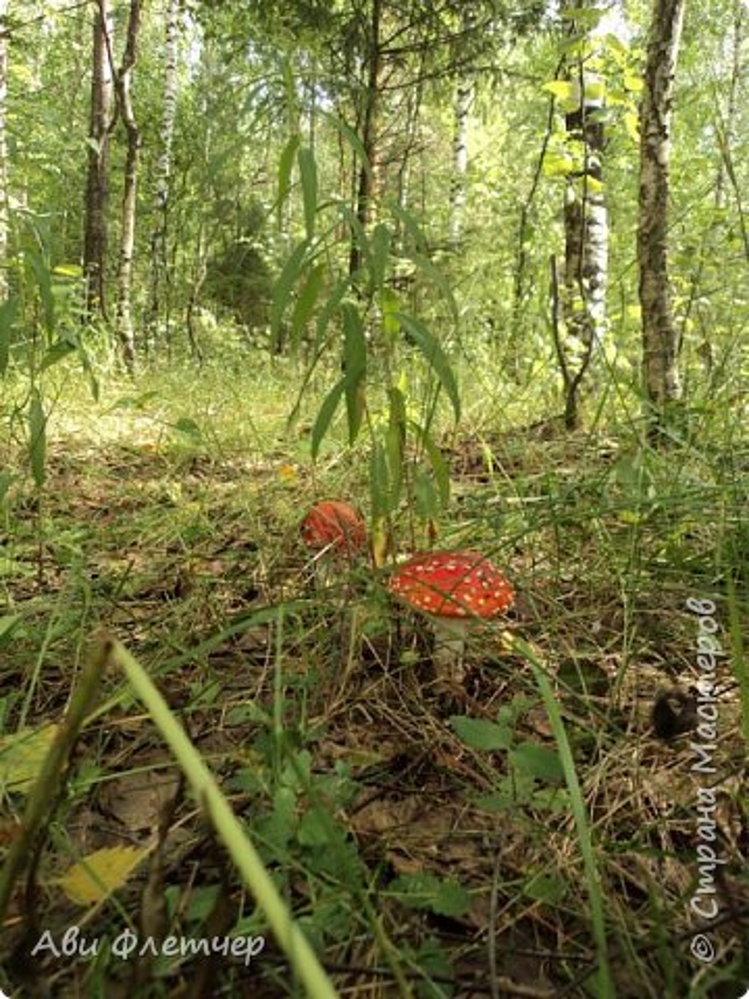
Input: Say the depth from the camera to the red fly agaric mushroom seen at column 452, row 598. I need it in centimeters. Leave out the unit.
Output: 69.0
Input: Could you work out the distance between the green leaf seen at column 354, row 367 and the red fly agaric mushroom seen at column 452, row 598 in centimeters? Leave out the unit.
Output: 18.2
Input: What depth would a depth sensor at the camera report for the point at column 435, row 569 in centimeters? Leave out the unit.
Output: 74.1
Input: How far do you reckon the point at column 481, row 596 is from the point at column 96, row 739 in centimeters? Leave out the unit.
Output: 29.9
